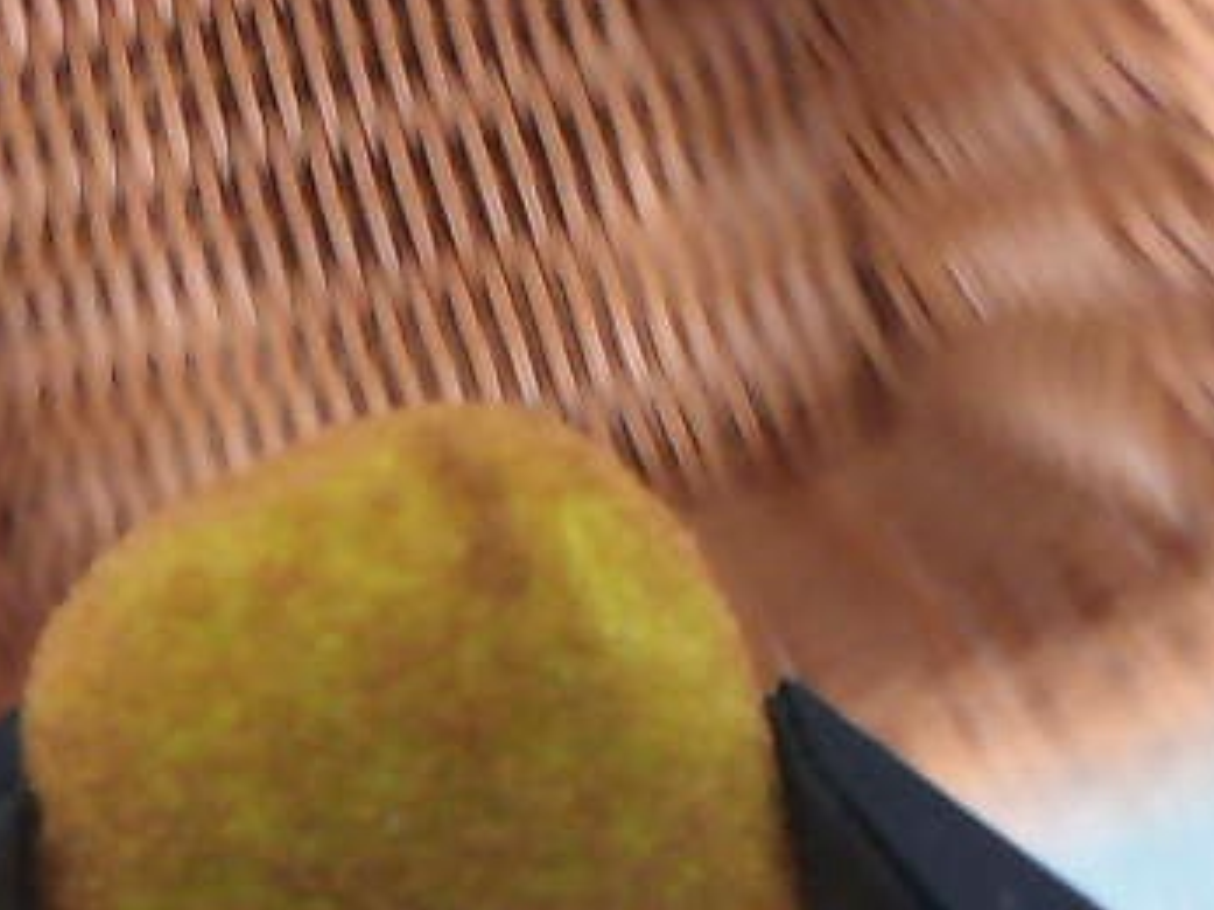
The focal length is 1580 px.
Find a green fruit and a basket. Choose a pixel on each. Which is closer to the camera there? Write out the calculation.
Green fruit: pixel (418, 897), depth ≈ 10.0 cm
Basket: pixel (673, 1), depth ≈ 22.5 cm
Comparison: 10.0 < 22.5
Answer: green fruit
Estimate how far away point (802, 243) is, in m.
0.222
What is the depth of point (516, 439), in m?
0.113
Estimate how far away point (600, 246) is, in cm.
22.5
